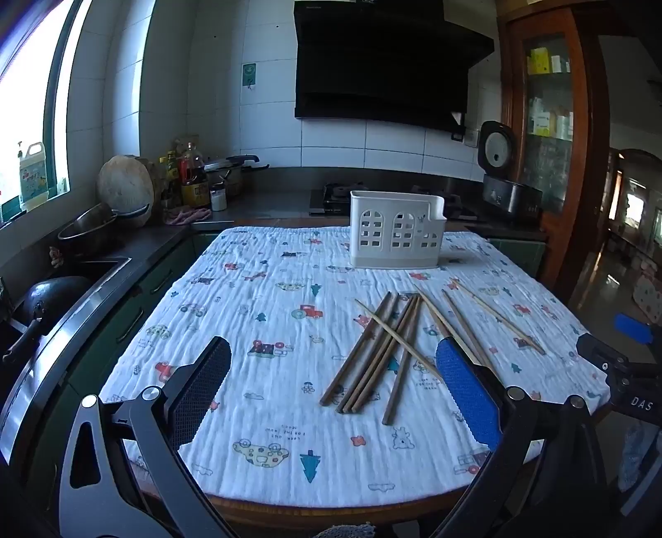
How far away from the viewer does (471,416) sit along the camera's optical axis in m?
0.07

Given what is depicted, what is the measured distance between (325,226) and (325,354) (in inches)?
18.40

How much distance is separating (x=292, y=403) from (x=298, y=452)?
5.7 centimetres

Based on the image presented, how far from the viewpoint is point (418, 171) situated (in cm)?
128.2

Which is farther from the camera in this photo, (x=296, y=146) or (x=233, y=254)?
(x=296, y=146)

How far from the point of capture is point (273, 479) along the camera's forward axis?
15.7cm

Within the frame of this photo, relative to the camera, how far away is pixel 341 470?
0.17 metres

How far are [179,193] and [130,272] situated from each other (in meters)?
0.54

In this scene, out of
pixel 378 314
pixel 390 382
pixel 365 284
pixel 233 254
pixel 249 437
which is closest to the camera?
pixel 249 437

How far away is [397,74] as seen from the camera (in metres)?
0.95

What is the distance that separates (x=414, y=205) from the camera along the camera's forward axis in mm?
446

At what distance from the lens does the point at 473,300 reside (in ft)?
1.32

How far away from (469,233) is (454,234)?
2.87 inches

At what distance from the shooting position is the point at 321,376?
0.27 m

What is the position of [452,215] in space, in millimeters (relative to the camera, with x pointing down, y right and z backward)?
(-221, 503, -993)

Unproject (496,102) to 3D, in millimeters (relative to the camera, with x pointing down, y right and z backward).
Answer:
(-997, 979, -1063)

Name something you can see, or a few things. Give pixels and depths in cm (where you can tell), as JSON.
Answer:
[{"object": "sink", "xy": [106, 268]}, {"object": "round board", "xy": [123, 184], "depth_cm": 66.5}, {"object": "white plastic utensil holder", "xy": [394, 230], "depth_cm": 46.8}, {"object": "printed white cloth", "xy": [265, 314], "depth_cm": 36.6}, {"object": "pan", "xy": [89, 230]}]
